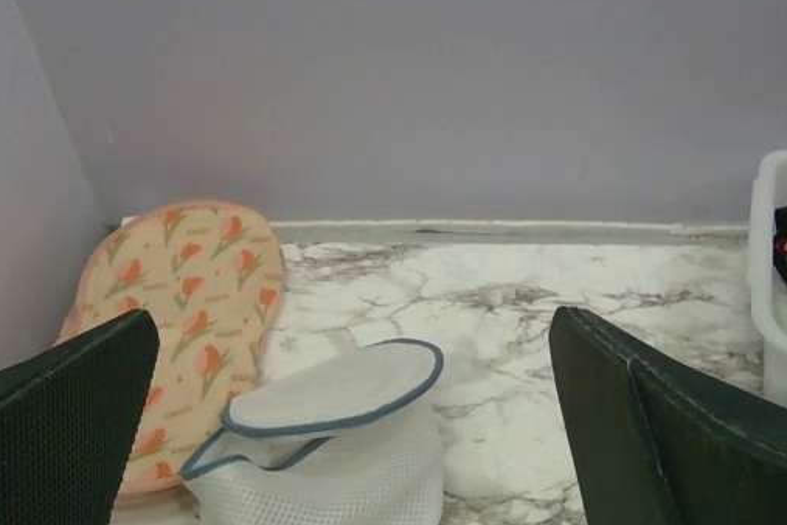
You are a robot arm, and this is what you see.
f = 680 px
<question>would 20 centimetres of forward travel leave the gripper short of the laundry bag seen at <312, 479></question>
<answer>No</answer>
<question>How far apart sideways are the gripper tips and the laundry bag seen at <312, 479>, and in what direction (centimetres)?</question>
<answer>left by 3.8</answer>
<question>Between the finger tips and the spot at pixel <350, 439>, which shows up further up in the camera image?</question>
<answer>The finger tips</answer>
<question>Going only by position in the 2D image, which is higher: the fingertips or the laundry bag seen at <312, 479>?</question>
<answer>The fingertips</answer>
